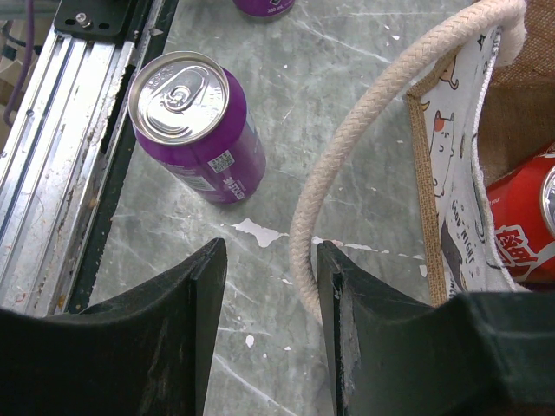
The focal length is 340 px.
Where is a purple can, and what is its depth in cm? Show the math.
Position in the image: (193, 125)
Edge pixels: (167, 168), (237, 81)
Size in the image = sqrt((237 - 167)**2 + (168 - 81)**2) = 112 px
True size ~ 6.1 cm
Distance = focal length * true size / size in the image = 340 * 6.1 / 112 = 18.5 cm
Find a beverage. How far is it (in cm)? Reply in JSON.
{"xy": [521, 198], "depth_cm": 16.0}
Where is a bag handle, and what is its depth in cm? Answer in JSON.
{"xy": [484, 15], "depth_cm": 12.0}
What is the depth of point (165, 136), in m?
0.174
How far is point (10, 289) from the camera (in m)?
0.276
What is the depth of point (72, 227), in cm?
28.6
